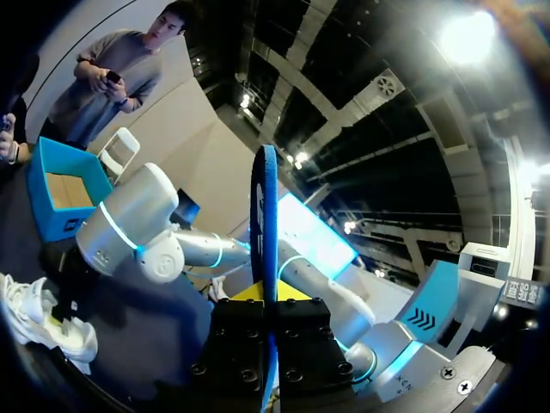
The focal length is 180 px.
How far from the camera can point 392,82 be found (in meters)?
2.478

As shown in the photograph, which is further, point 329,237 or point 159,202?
point 329,237

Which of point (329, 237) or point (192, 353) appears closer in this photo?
point (192, 353)

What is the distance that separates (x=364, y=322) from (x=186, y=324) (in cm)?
68.4

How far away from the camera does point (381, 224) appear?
614.6 centimetres

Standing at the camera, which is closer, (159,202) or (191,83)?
(159,202)

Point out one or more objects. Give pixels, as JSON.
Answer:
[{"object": "insole", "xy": [265, 206]}]

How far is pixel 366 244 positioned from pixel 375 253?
617 millimetres

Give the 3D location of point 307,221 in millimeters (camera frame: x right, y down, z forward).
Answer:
(343, 112, 1841)

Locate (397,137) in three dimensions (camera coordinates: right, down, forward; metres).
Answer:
(3.121, -1.849, 3.540)

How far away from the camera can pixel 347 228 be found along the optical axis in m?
7.978

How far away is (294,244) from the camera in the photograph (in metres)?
1.790

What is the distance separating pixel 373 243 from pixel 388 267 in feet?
4.575

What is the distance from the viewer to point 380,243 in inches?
269.03

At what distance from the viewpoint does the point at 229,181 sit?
2.306m

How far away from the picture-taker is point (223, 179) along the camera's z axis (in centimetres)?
230.4

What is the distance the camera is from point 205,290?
5.125 ft

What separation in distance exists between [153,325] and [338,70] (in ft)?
17.288
